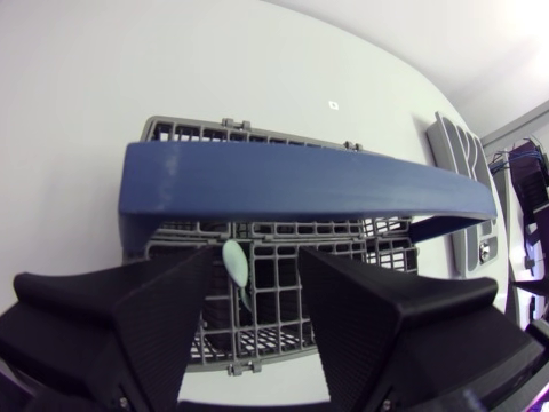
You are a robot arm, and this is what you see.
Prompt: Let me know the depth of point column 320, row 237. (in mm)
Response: 167

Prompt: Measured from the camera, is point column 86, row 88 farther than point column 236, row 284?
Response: yes

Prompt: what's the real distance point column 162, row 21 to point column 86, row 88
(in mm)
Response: 172

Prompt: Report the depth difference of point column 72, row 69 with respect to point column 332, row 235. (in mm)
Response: 51

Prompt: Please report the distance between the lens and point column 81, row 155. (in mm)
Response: 214

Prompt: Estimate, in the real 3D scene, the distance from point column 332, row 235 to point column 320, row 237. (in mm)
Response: 9

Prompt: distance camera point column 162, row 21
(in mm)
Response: 299

